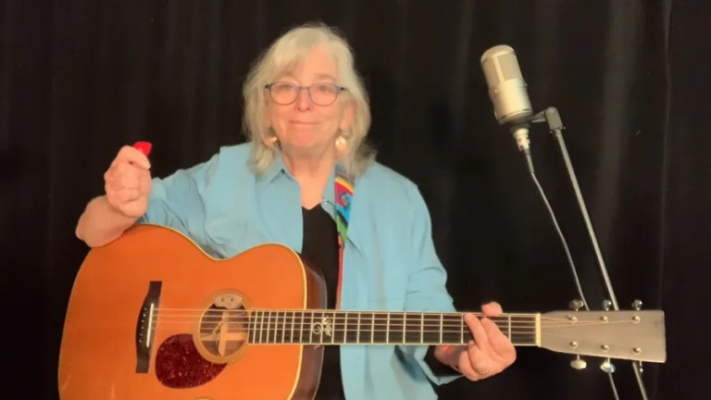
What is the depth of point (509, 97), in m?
1.226
